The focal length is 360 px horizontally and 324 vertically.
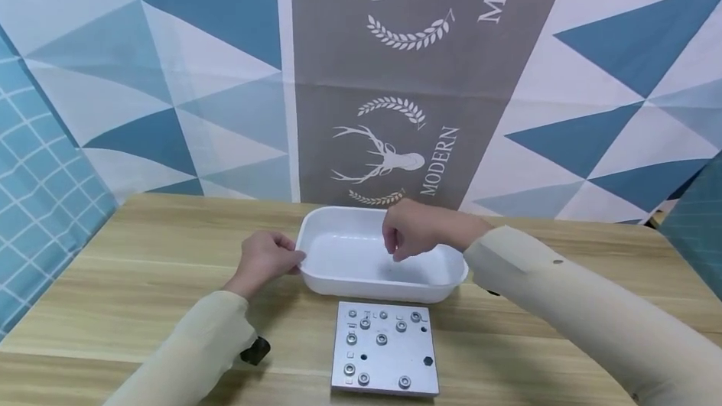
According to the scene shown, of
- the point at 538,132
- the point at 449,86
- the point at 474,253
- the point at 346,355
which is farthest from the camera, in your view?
the point at 538,132

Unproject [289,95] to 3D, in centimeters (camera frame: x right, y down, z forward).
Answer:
(-10.3, -17.0, 52.2)

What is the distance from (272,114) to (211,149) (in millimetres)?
137

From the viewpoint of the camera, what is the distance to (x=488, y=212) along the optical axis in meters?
0.67

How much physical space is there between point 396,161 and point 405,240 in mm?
215

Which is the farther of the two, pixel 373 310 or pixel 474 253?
pixel 373 310

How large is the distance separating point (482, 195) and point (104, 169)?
66.0cm

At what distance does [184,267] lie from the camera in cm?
52.3

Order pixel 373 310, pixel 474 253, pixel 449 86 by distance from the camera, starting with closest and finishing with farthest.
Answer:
pixel 474 253 < pixel 373 310 < pixel 449 86

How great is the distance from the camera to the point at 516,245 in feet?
1.11

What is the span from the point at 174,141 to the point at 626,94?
67.5 centimetres

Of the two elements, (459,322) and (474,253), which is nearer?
(474,253)

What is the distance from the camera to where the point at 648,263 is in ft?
1.97

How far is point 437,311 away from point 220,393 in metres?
0.30

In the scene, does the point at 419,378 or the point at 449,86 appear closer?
the point at 419,378

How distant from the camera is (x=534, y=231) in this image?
0.66 meters

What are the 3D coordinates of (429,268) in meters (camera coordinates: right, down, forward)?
(0.106, 0.115, 0.554)

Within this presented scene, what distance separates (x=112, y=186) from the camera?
623 millimetres

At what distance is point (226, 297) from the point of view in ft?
1.15

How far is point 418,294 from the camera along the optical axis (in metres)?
0.50

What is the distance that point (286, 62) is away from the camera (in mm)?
487

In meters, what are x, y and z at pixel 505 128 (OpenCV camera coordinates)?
(0.215, -0.121, 0.554)

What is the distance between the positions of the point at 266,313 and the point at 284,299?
0.04 metres
